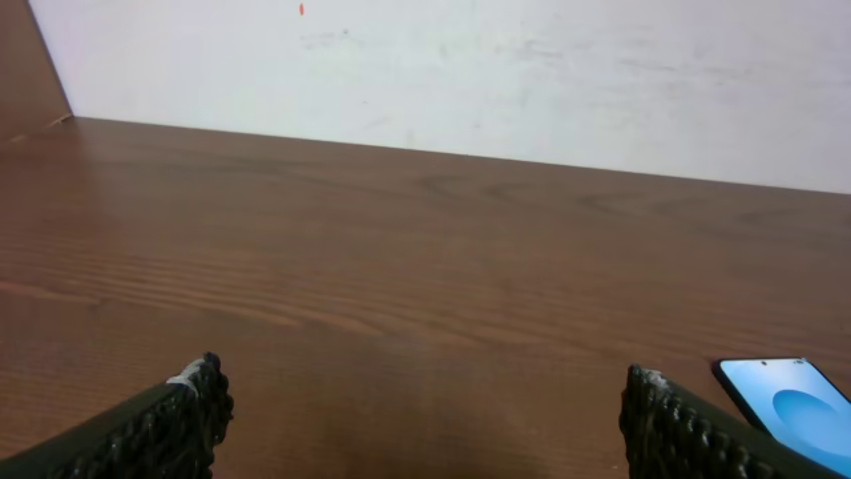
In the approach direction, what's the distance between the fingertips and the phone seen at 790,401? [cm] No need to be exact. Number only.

14

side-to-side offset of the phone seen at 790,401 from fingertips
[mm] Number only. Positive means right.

+242

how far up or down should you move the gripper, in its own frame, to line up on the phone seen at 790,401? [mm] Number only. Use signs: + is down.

+151

